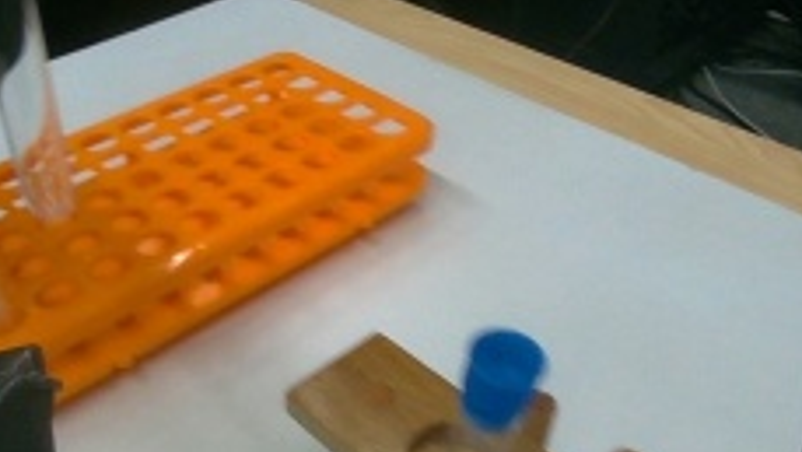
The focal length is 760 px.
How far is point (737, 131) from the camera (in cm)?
49.4
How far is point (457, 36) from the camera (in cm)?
60.4
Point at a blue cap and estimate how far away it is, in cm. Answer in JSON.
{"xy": [509, 359], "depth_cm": 15.7}
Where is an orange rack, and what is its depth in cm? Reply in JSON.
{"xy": [257, 166], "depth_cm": 36.4}
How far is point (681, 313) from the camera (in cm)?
34.3
